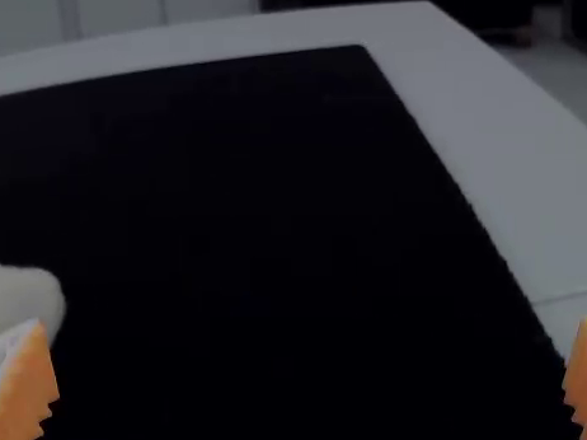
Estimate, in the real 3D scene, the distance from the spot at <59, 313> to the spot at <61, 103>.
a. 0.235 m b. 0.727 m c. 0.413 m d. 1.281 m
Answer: c. 0.413 m
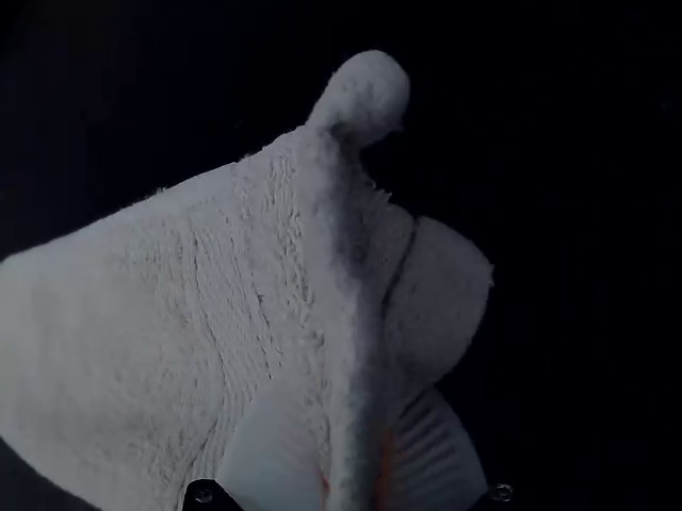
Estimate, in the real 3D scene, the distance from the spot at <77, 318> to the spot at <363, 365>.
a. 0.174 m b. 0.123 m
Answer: b. 0.123 m
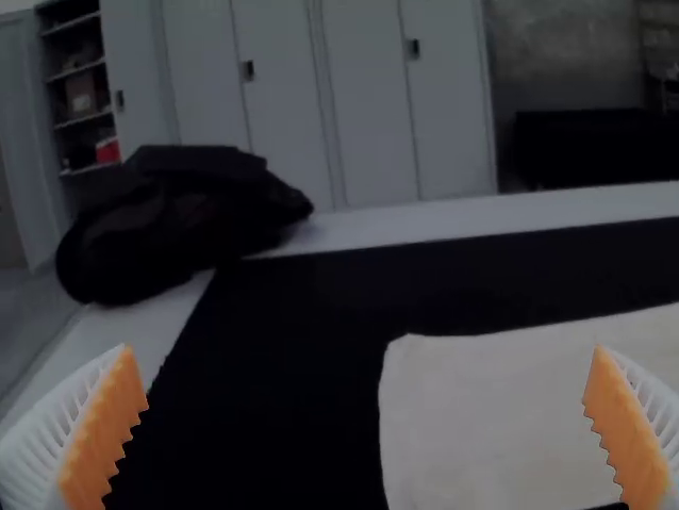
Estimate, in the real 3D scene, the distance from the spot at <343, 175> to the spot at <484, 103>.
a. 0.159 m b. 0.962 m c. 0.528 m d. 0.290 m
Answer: b. 0.962 m
